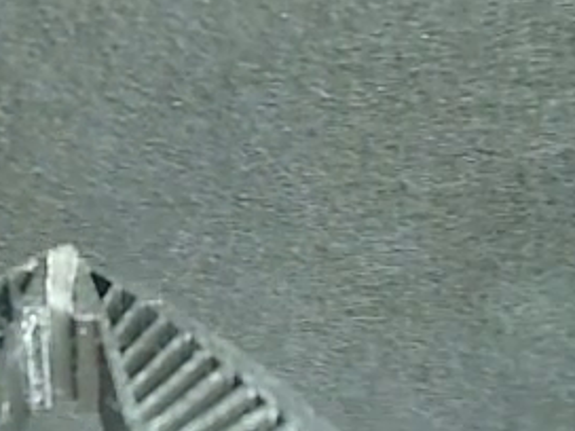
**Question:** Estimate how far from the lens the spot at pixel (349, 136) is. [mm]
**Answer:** 201

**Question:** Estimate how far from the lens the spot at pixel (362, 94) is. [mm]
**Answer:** 200

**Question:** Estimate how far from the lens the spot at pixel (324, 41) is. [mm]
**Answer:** 196

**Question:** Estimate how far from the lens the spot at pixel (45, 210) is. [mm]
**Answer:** 193

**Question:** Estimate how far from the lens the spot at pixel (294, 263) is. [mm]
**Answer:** 205

